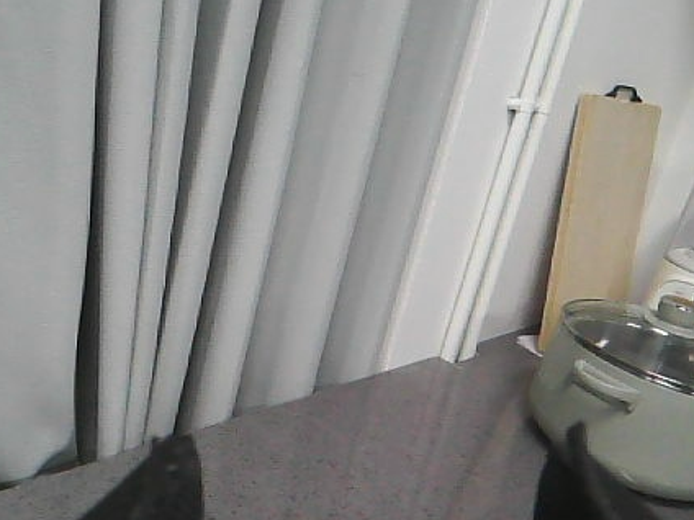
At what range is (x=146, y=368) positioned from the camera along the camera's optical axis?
28.11 inches

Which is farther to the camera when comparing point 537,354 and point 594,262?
point 594,262

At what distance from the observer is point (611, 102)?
1165 millimetres

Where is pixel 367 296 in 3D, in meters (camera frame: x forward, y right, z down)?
(0.939, 0.024, 0.043)

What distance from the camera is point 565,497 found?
9.9 centimetres

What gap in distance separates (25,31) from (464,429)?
1.973 feet

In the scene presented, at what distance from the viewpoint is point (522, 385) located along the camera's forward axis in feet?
3.466

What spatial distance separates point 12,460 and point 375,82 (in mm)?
468

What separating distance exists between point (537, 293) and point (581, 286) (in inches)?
2.63

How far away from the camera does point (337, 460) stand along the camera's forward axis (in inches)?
30.81

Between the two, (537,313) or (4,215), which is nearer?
(4,215)

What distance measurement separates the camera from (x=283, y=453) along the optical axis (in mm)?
773

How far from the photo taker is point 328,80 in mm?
766

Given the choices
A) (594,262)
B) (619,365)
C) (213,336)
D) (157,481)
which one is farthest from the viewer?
(594,262)

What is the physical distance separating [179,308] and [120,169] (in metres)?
0.158

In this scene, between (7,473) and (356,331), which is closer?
(7,473)

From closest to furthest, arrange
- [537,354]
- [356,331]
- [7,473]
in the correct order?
[7,473]
[356,331]
[537,354]

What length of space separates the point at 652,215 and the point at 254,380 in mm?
912

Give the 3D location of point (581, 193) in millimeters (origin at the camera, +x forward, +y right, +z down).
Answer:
(1159, 340, -96)

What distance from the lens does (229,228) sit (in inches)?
29.43

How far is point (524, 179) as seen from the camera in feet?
3.376

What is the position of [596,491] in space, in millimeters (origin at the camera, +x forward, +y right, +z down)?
(95, 30, 28)

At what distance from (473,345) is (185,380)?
0.446 m
